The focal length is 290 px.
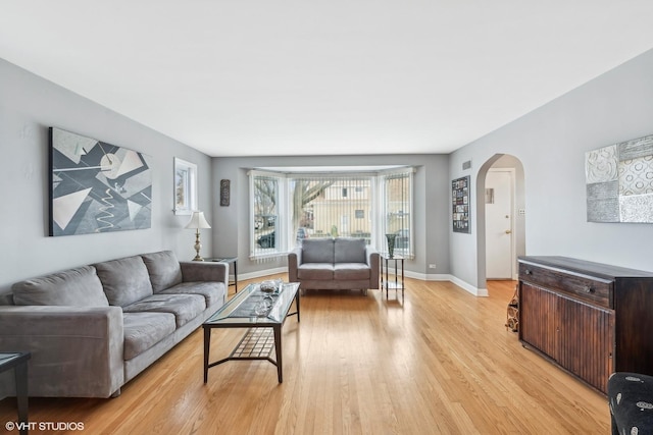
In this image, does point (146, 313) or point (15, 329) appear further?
point (146, 313)

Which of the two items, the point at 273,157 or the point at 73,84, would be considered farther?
the point at 273,157

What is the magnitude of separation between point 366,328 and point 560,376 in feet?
5.52

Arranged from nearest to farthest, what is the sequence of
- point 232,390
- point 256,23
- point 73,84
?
1. point 256,23
2. point 232,390
3. point 73,84

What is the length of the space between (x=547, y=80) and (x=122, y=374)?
4.04m

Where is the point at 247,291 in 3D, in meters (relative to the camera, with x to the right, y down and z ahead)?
(-0.83, 0.78, 3.10)

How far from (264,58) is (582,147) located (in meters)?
2.78

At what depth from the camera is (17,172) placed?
88.1 inches

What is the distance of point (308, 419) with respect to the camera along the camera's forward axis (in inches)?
72.3

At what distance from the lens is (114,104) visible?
3.01 meters

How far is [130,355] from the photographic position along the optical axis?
6.92 feet

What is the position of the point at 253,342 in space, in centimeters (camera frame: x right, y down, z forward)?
(-72, 124, 290)

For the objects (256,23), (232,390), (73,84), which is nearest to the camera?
(256,23)

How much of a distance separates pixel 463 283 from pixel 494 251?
116cm

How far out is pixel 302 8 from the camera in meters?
1.62

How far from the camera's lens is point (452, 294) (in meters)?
4.54

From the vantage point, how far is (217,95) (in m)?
2.77

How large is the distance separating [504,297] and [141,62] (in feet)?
16.9

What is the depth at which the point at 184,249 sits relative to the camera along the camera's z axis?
464 cm

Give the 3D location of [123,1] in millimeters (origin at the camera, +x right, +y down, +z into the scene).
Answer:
(-1065, -1137, 1551)

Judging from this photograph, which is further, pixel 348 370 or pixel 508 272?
pixel 508 272

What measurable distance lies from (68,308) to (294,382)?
5.45 feet

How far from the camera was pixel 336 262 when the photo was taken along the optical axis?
508cm
